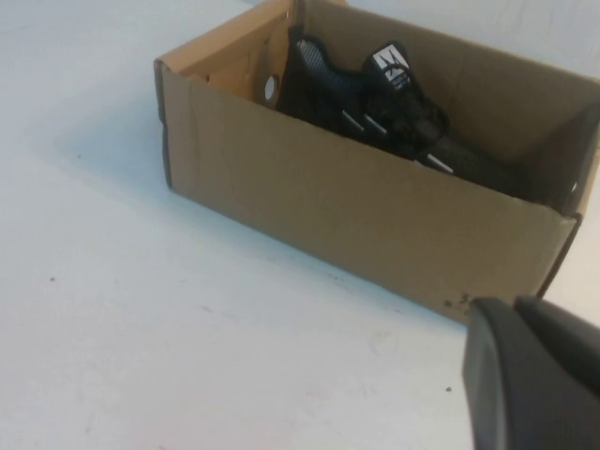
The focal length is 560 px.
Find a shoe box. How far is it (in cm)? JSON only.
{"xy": [441, 239], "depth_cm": 38.7}
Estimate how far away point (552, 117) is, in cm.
50.0
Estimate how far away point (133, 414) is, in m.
0.36
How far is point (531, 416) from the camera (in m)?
0.07
